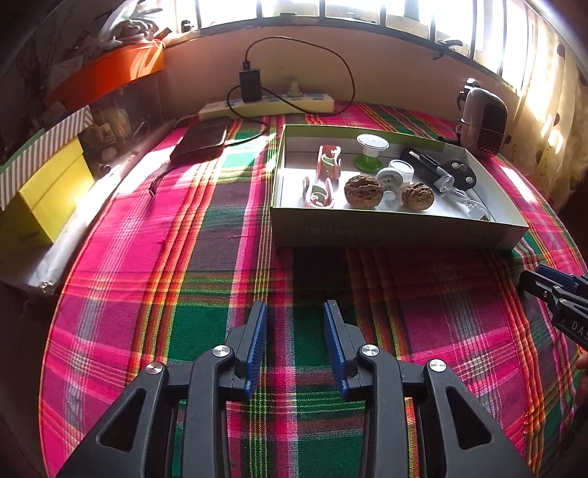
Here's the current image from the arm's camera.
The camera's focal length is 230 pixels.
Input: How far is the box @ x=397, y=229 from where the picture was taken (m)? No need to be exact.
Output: 0.14
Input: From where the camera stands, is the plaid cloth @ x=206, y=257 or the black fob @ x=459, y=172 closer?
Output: plaid cloth
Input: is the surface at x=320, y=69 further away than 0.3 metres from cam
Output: yes
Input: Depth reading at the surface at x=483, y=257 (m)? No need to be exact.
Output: 0.15
